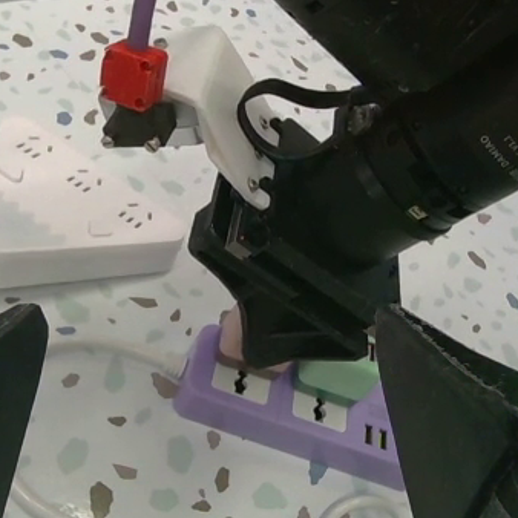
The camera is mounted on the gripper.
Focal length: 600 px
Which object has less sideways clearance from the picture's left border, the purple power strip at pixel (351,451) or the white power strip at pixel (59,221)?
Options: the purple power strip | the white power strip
the white power strip
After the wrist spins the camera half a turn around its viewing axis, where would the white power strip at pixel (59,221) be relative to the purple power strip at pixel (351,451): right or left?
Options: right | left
right
